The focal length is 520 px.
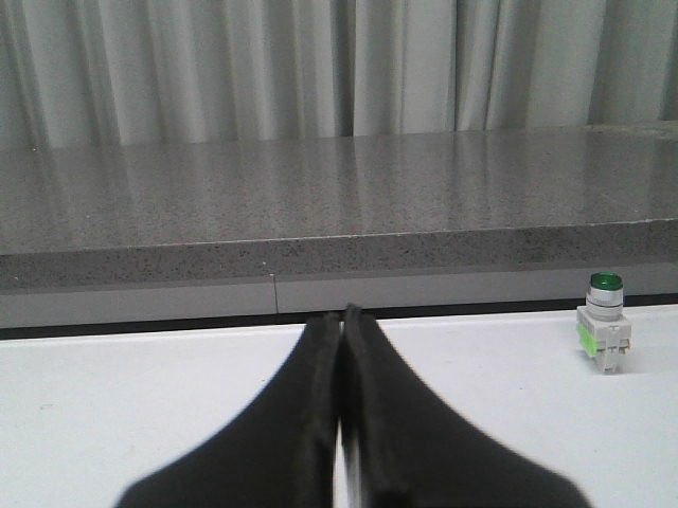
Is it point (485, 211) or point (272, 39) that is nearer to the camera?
point (485, 211)

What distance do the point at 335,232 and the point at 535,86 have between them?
790 millimetres

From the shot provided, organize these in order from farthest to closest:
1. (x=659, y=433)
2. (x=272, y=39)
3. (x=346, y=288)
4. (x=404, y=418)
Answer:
(x=272, y=39) → (x=346, y=288) → (x=659, y=433) → (x=404, y=418)

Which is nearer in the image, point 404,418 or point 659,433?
point 404,418

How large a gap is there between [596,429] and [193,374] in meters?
0.33

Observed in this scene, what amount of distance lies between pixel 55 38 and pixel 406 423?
120.2 cm

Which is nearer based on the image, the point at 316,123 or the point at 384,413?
the point at 384,413

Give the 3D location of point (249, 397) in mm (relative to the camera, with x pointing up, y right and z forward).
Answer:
(-140, -76, 437)

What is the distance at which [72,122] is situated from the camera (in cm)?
110.9

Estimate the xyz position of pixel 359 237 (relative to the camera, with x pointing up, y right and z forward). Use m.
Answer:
(-0.007, 0.020, 0.515)

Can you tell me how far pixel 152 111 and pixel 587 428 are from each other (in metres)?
1.02

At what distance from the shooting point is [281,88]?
1.07m

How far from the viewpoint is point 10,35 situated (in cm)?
104.9

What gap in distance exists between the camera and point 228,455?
0.07 meters

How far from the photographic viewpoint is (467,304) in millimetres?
553

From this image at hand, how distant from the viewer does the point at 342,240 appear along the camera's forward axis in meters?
0.52

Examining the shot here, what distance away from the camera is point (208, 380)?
0.46 m

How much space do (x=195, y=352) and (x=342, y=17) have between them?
0.77 meters

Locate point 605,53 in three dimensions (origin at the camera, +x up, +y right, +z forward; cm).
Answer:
(37.1, 55.6, 109.8)

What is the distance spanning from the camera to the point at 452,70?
105.2 centimetres

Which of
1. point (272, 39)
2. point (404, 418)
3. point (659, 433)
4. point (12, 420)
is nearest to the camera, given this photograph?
point (404, 418)

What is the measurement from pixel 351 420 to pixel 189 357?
1.428ft

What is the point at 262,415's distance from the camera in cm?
7.8
